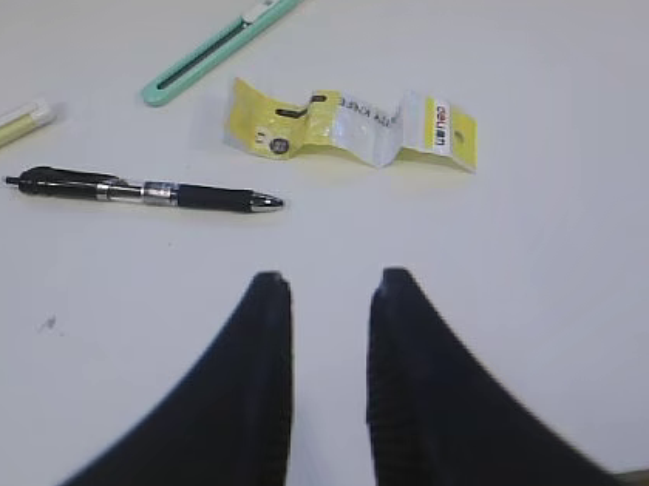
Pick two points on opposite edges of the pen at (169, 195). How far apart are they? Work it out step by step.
Real size ≈ 14.1 cm
Edges: (11, 177), (278, 208)
Size in pixels = √((278 - 11)² + (208 - 177)²) = 269 px
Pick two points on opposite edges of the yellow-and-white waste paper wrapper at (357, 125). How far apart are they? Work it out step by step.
Real size ≈ 13.1 cm
Edges: (229, 116), (474, 135)
Size in pixels = √((474 - 229)² + (135 - 116)²) = 246 px
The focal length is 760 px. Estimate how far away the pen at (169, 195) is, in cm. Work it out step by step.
Depth = focal length · real size / size in pixels = 760 · 14.1 / 269 = 39.8 cm
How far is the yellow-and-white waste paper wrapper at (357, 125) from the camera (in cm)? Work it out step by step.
Depth = focal length · real size / size in pixels = 760 · 13.1 / 246 = 40.5 cm
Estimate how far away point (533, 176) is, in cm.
39.1
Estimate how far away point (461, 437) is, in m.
0.073
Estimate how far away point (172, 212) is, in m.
0.387
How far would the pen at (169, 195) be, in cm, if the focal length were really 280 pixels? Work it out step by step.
Depth = focal length · real size / size in pixels = 280 · 14.1 / 269 = 14.7 cm
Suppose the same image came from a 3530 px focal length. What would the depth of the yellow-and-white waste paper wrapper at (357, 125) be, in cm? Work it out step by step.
Depth = focal length · real size / size in pixels = 3530 · 13.1 / 246 = 188.0 cm
